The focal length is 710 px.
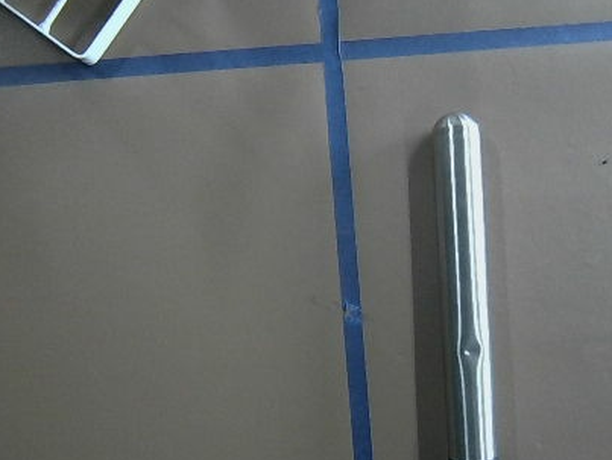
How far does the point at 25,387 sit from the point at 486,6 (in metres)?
0.308

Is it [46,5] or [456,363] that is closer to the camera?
[456,363]

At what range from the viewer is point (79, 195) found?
1.219ft

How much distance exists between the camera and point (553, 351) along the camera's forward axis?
1.174ft

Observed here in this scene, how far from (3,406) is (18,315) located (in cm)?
4.8

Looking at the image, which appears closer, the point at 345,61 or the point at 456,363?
the point at 456,363

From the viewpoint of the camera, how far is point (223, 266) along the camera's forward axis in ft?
1.204

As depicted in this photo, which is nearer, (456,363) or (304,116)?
(456,363)

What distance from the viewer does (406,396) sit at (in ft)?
1.183

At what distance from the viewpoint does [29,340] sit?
370 mm

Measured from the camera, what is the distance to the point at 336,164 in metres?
0.366

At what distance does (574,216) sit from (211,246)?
0.618ft

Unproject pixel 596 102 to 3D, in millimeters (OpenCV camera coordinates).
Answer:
(149, -66, 361)

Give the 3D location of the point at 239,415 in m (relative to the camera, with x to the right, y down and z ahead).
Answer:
(-0.035, 0.096, 0.364)

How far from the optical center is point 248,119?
0.369 meters

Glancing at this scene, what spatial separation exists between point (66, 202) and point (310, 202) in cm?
12.5

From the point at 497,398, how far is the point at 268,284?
0.133 m

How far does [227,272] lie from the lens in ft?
1.204

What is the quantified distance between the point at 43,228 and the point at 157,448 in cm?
12.8

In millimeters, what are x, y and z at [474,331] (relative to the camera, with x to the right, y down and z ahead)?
(83, 50, 343)

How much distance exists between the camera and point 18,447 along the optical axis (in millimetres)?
368
